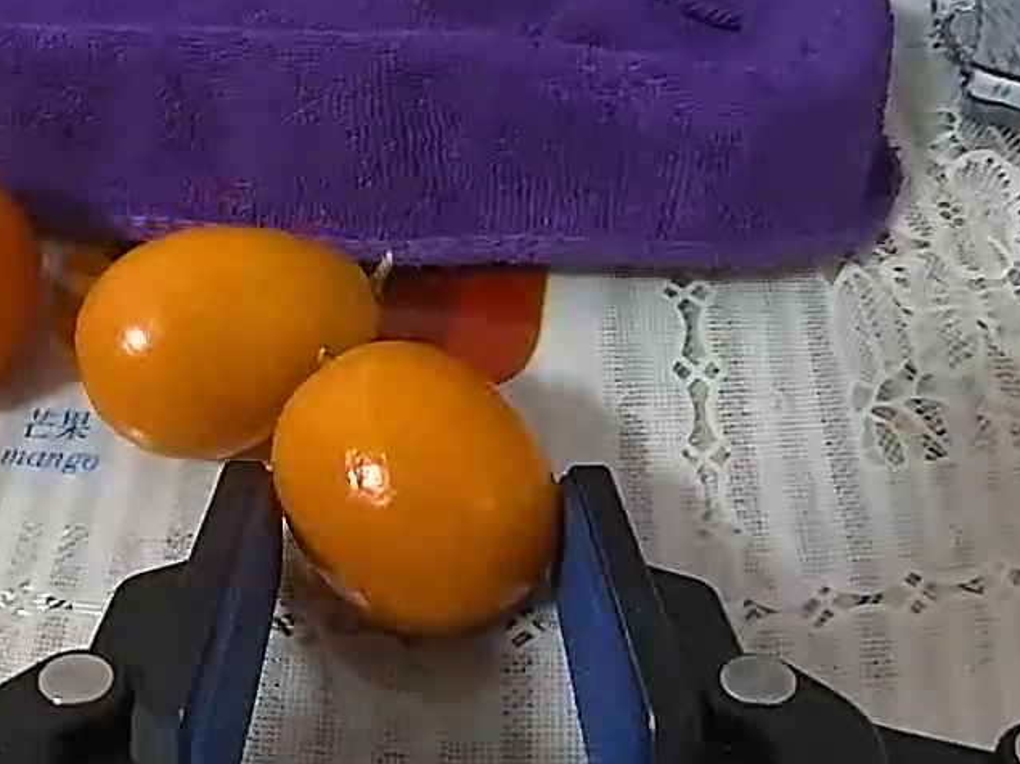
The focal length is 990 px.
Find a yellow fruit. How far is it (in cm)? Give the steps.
Location: (204, 326)
Endpoints: (111, 426), (304, 239)
Apparent span = sqrt((304 - 111)^2 + (426 - 239)^2) = 269 px
Actual span: about 3.7 cm
Depth = focal length * actual span / apparent span = 990 * 3.7 / 269 = 13.6 cm
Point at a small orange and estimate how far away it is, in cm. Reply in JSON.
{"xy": [418, 493], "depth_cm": 10.3}
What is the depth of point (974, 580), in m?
0.12
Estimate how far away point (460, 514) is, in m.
0.10
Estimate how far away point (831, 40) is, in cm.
14.0
